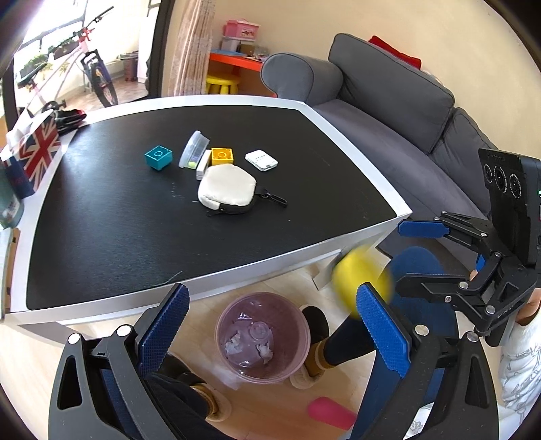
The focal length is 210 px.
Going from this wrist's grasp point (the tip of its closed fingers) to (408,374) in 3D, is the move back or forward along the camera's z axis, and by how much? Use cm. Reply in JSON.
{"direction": "back", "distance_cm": 8.7}

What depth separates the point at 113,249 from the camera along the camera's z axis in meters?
0.186

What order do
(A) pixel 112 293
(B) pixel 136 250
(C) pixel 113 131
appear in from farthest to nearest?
(C) pixel 113 131 → (B) pixel 136 250 → (A) pixel 112 293

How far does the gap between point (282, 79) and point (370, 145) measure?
1.340ft

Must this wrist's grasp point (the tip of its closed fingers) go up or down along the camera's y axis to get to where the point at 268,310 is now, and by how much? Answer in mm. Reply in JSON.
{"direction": "down", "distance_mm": 180}

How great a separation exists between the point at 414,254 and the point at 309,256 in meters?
0.201

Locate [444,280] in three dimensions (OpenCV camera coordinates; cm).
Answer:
(11.3, 3.4, 10.0)

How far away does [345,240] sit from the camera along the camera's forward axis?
0.310m

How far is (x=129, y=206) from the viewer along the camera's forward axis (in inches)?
8.83

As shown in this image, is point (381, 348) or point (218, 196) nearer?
point (381, 348)

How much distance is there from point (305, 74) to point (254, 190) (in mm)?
602

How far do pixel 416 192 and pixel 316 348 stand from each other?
24.90 inches

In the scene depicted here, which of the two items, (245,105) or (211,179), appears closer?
(211,179)

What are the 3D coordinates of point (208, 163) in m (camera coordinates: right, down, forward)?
(-0.096, -0.099, 0.288)

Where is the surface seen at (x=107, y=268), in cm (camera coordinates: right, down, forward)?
(-18.1, 4.2, 17.1)

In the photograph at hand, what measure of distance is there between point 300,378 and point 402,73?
141.1 cm

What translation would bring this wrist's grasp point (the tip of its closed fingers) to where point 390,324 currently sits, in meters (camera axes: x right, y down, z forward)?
(0.050, 0.005, -0.059)

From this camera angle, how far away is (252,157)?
0.334m

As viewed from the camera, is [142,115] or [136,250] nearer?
[136,250]

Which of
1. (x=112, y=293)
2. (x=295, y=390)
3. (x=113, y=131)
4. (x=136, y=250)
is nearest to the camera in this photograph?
(x=112, y=293)

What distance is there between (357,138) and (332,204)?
1.521 ft

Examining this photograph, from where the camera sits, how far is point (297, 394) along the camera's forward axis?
488 mm

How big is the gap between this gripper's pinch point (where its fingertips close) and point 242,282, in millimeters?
137

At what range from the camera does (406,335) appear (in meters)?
0.062

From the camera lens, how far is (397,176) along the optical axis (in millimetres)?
637

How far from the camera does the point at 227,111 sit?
44.7 cm

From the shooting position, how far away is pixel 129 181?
247 mm
